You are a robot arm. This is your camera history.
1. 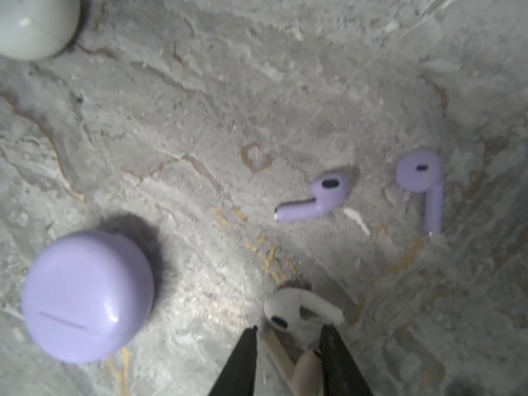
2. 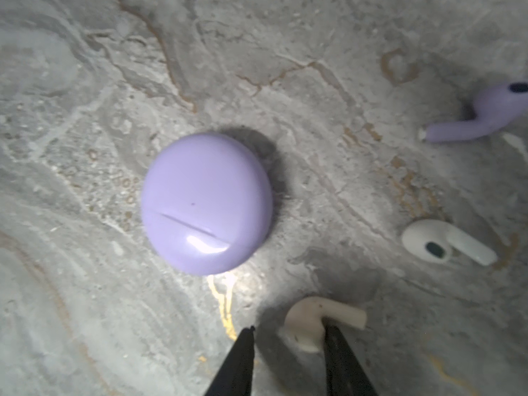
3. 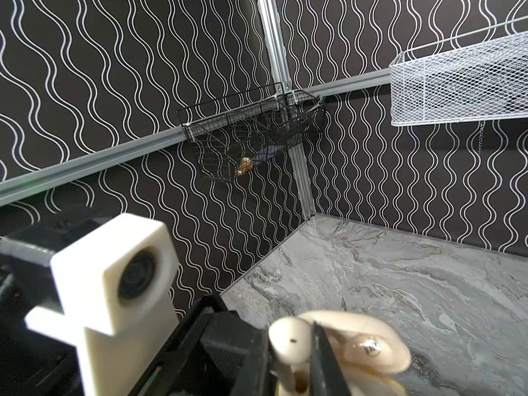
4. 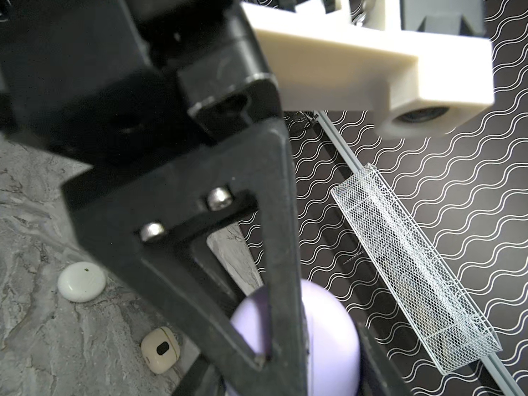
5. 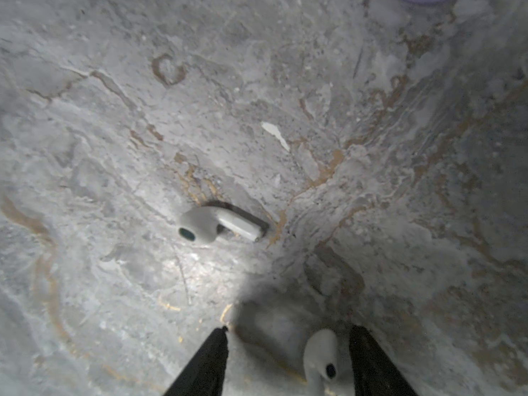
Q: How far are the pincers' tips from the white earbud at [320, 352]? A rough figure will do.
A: 0.02 metres.
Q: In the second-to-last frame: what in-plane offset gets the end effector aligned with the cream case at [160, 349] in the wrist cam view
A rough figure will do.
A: Adjust 0.17 metres left and 0.23 metres down.
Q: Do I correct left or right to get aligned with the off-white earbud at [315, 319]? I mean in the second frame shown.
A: I'd say right.
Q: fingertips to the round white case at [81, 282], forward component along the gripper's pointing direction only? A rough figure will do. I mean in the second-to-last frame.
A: About 0.17 metres, forward only.
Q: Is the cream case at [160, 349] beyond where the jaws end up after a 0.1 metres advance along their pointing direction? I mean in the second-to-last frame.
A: yep
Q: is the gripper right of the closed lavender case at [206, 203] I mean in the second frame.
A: yep
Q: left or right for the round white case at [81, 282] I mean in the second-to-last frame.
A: Easy: left.
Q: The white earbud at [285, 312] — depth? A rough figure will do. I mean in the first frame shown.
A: The white earbud at [285, 312] sits about 0.09 metres away.
